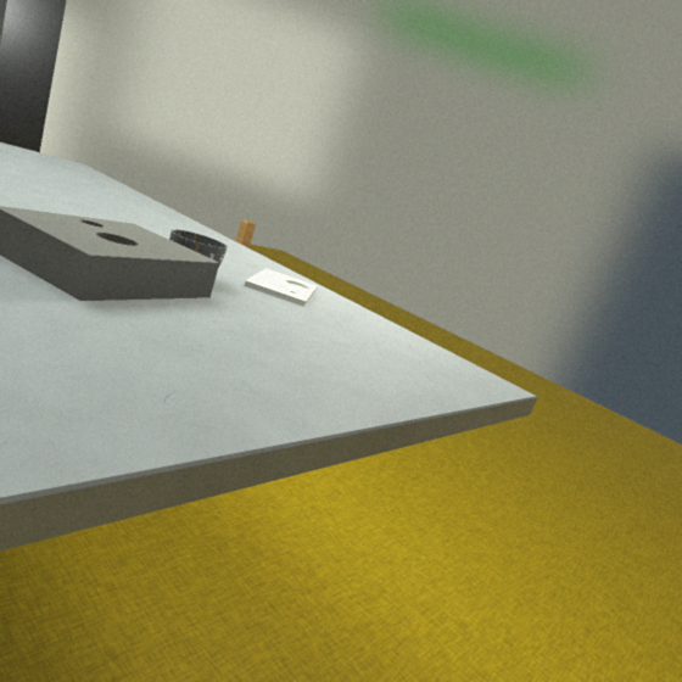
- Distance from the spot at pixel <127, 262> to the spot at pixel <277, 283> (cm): 31.7 cm
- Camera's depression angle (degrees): 15°
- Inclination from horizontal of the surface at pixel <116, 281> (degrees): 90°
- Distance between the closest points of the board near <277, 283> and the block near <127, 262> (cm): 11.5 cm
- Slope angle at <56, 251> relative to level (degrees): 90°
